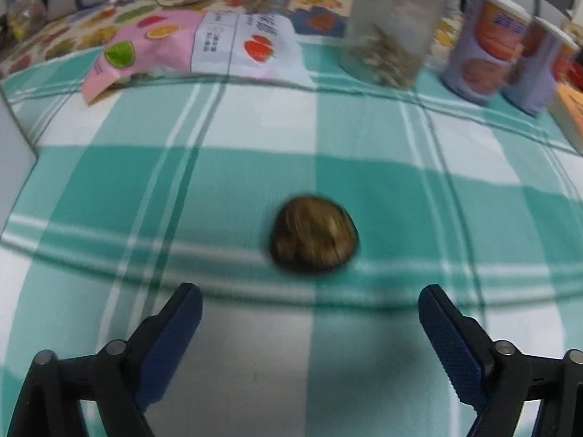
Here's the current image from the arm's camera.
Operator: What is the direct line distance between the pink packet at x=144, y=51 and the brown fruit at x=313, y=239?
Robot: About 215 mm
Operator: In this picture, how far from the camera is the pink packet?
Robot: About 192 mm
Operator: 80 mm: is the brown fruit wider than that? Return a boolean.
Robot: False
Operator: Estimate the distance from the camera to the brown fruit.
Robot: About 125 mm
